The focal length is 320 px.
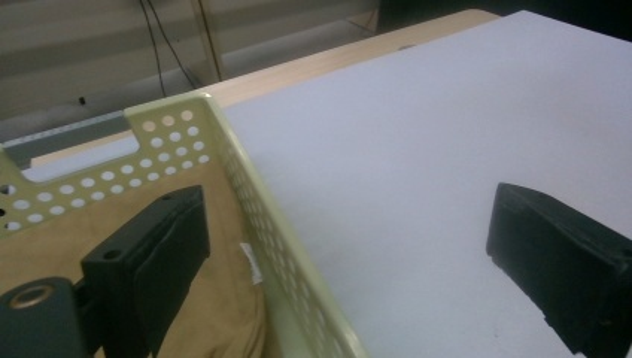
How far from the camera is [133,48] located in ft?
4.008

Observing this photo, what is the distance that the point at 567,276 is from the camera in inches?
2.70

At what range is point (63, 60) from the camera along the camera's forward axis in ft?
3.690

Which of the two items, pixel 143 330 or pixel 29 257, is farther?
pixel 29 257

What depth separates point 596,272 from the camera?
0.062 metres

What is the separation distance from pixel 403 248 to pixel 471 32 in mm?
445

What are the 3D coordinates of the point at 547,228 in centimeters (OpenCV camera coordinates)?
(5.3, 1.1, 7.3)

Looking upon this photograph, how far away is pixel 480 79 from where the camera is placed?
1.389 feet

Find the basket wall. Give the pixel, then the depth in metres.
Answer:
(261, 208), 0.190 metres

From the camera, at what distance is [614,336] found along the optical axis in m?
0.061

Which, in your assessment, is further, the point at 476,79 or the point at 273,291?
the point at 476,79

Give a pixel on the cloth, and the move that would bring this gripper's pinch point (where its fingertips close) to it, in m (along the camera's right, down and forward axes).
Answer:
[67, 239], offset (-0.201, 0.039, 0.134)

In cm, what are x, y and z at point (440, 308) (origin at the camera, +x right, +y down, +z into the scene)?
(8.4, 8.7, 21.8)

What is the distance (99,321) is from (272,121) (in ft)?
1.064

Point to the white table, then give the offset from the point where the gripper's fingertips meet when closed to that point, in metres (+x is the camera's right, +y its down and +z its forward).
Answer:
(416, 112), offset (0.107, -0.085, 0.262)

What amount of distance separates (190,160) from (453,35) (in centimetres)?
46.1

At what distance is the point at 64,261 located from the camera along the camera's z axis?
0.235 metres

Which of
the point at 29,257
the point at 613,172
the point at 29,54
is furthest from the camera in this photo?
the point at 29,54

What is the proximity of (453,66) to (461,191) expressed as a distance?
9.43 inches

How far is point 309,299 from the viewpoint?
155 millimetres
